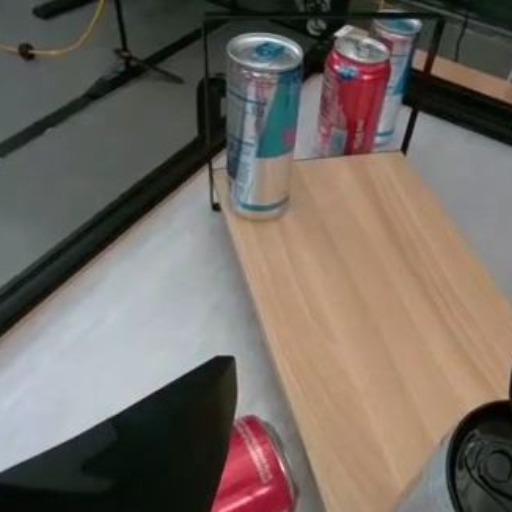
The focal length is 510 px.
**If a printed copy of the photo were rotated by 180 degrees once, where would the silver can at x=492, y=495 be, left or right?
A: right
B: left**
B: left

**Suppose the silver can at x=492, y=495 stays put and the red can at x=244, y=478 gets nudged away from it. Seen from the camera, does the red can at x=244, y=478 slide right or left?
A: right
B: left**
B: left

